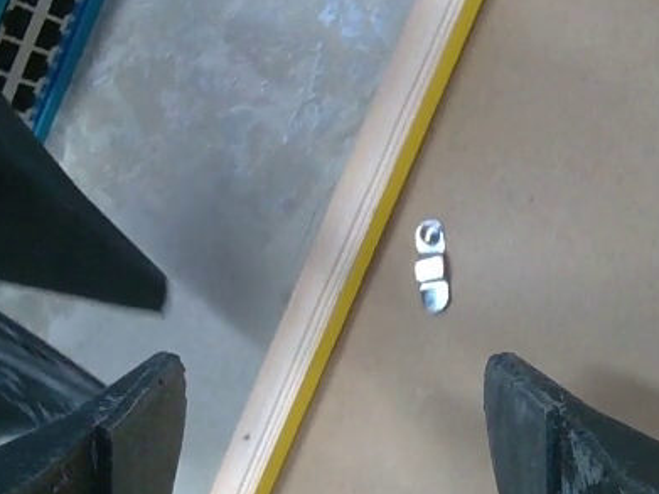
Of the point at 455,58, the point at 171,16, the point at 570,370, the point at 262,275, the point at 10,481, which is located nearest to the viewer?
the point at 10,481

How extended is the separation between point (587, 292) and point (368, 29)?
0.106 meters

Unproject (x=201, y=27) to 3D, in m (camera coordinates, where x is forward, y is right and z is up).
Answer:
(0.271, -0.046, 0.079)

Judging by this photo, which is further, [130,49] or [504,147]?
[130,49]

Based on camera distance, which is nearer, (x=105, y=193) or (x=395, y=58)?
(x=395, y=58)

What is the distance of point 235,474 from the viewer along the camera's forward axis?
21.2 cm

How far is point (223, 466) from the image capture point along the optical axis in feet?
0.709

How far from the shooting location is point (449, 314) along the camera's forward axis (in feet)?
0.632

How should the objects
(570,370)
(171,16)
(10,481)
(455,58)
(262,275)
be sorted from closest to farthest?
(10,481) < (570,370) < (455,58) < (262,275) < (171,16)

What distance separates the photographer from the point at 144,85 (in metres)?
0.286

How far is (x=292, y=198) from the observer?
235mm

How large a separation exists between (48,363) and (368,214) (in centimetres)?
9.0

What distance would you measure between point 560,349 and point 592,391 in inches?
0.49

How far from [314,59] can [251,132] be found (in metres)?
0.032

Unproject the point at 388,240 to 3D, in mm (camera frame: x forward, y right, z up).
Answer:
(201, 16, 2)

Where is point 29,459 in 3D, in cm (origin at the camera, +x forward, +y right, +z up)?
(8.9, -3.7, -2.6)

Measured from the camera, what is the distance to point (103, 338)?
28.1 cm

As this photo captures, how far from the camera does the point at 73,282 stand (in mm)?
224

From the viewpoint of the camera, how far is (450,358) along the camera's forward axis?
0.191m

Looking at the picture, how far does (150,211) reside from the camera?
0.899 ft

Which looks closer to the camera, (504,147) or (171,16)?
(504,147)

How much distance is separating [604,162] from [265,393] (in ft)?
0.360

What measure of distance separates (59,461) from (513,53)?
150 mm
